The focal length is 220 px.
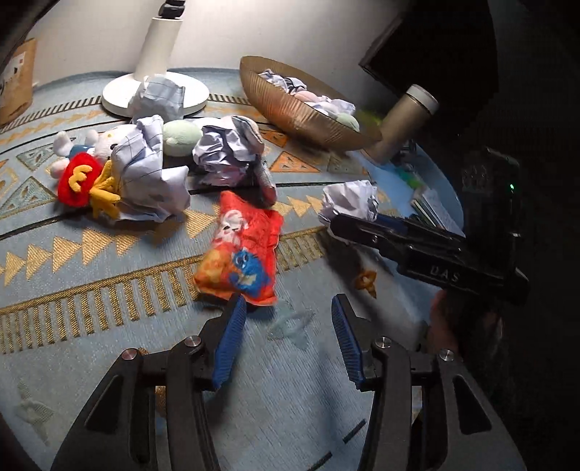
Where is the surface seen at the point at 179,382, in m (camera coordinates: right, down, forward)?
(-0.034, 0.044, 0.054)

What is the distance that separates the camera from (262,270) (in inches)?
5.54

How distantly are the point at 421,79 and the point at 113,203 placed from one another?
62.3cm

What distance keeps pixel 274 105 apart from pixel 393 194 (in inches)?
10.87

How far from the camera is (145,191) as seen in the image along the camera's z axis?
110 millimetres

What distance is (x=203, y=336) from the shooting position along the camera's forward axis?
3.17 inches

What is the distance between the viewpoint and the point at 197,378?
60 millimetres

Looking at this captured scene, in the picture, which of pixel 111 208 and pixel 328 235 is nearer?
pixel 111 208

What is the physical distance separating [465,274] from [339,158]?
0.29m

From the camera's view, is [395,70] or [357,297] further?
[395,70]

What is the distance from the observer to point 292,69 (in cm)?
36.3

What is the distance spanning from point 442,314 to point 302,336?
0.411 feet

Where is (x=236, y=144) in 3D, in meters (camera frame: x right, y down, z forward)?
(-0.038, -0.072, 0.151)

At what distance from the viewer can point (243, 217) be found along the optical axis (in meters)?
0.15

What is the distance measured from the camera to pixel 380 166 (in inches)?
17.16

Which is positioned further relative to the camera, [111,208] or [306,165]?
[306,165]

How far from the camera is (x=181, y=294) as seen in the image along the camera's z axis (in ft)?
0.41

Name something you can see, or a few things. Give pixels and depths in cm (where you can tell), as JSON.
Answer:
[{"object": "red-orange snack packet", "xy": [240, 253], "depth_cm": 13.5}, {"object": "red-and-yellow plush", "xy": [82, 179]}]
